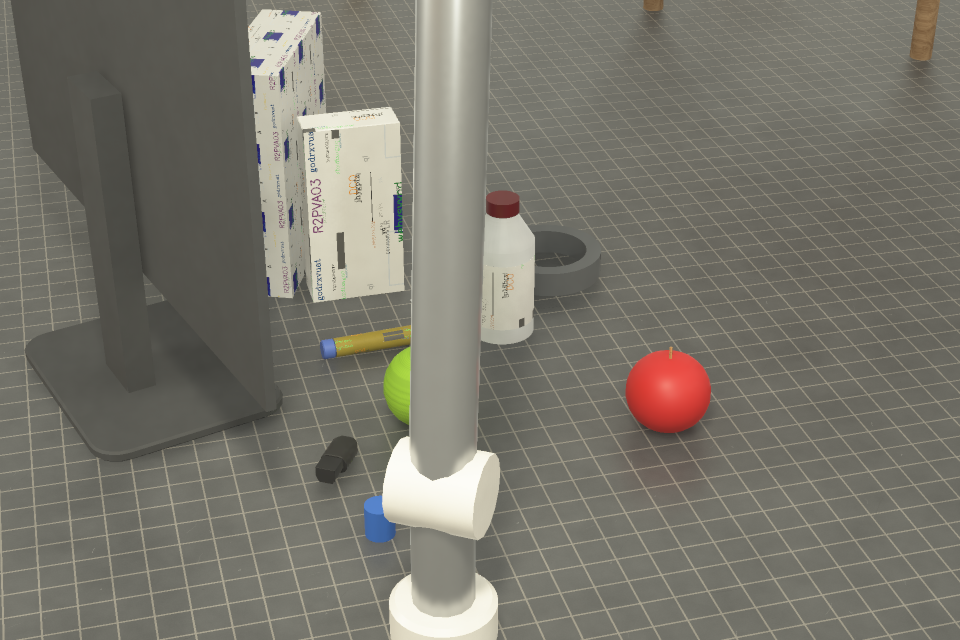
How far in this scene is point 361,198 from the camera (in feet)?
4.917

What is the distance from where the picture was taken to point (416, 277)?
0.993 meters

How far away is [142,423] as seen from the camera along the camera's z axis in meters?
1.345

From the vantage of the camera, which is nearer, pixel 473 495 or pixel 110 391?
pixel 473 495

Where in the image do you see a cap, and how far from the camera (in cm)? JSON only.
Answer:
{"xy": [377, 522], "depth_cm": 121.3}

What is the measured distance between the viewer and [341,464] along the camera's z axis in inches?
50.83

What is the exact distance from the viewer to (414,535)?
107.5 centimetres

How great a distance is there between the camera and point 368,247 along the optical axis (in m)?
1.526

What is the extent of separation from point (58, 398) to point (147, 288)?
21.3 cm

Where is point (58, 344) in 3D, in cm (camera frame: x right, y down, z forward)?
(-38.0, 2.2, 145.5)

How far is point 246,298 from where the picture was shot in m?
1.137

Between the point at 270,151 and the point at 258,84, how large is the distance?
0.213ft

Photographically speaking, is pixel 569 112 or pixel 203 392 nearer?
pixel 203 392

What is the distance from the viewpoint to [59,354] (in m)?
1.440

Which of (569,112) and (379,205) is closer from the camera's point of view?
(379,205)

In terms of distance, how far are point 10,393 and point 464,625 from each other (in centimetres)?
52.6

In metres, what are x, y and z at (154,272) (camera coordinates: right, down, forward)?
(-0.265, -0.039, 1.316)

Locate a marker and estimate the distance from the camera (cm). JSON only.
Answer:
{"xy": [365, 342], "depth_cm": 145.2}

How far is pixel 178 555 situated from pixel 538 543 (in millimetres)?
271
